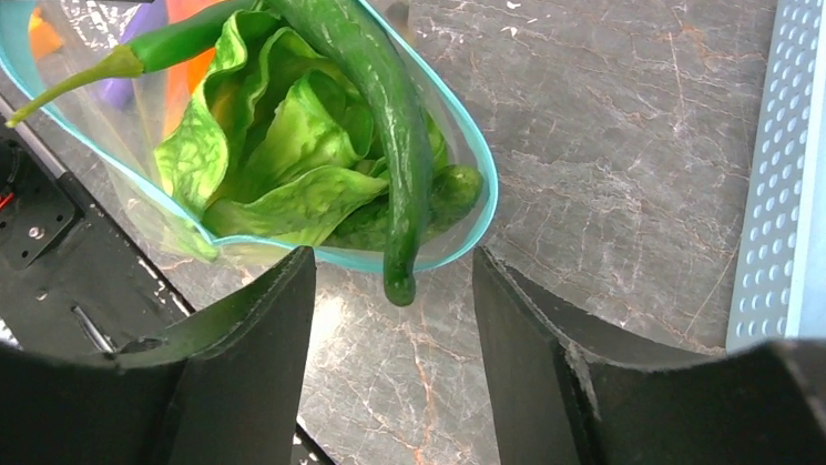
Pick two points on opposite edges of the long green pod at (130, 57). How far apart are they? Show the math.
Physical span ≈ 1.2 cm
Edge pixels: (124, 43), (138, 76)
Span in the image = √((138 - 124)² + (76 - 43)²) = 36 px
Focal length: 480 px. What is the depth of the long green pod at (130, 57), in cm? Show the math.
Distance = focal length · physical span / span in the image = 480 · 1.2 / 36 = 16.0 cm
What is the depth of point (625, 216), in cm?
32.9
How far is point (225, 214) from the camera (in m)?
0.165
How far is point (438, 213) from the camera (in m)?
0.174
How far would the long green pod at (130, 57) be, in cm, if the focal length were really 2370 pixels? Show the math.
Distance = focal length · physical span / span in the image = 2370 · 1.2 / 36 = 79.0 cm
